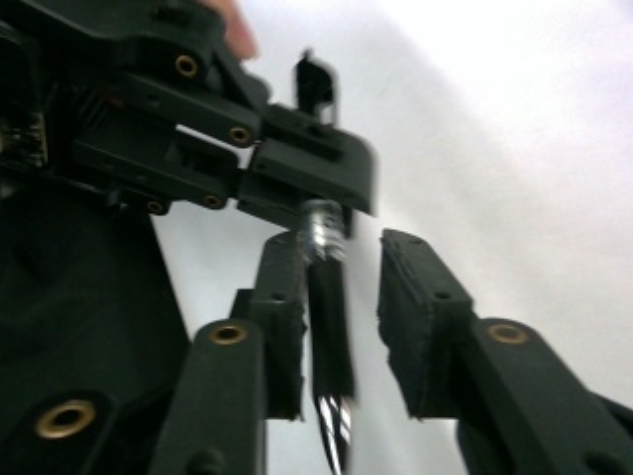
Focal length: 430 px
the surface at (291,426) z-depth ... 17.4 cm
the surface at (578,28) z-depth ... 19.0 cm
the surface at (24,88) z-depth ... 10.5 cm
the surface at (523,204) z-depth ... 17.4 cm
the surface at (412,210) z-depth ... 18.7 cm
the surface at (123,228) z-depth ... 24.3 cm
